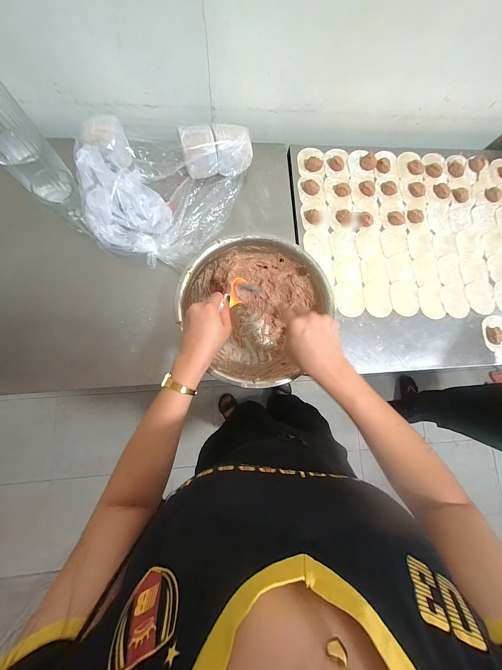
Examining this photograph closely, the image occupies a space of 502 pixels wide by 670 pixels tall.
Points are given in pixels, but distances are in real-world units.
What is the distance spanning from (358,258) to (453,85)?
0.447 m

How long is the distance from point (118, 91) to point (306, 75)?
16.60 inches

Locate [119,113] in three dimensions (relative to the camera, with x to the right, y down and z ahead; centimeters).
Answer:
(-31.0, -52.3, 56.1)

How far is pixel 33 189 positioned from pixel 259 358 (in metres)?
0.561

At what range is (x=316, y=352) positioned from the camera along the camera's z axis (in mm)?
303

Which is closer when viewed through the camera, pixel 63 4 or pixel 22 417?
pixel 63 4

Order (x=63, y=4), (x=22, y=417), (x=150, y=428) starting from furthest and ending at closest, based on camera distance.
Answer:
(x=22, y=417) → (x=63, y=4) → (x=150, y=428)

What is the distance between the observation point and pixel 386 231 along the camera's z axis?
617mm

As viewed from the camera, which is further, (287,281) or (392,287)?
(392,287)

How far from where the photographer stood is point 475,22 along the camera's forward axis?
47.6 cm

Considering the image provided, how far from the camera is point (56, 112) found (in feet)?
1.765

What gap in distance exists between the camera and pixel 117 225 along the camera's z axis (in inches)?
20.03

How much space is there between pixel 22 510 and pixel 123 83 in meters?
1.819

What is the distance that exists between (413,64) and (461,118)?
21.3 cm

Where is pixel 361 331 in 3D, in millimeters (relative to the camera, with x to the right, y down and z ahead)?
(265, -7, 571)

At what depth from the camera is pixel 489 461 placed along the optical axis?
1.296m

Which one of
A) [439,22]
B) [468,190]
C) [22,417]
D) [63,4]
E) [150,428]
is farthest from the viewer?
[22,417]

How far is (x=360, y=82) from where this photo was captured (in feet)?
1.820

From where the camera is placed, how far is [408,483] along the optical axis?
284mm

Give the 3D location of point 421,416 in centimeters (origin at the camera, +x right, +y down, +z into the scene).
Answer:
(68.7, 32.6, 95.5)

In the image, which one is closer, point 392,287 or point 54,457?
point 392,287

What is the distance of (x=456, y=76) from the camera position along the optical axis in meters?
0.544

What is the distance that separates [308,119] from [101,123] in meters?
0.481
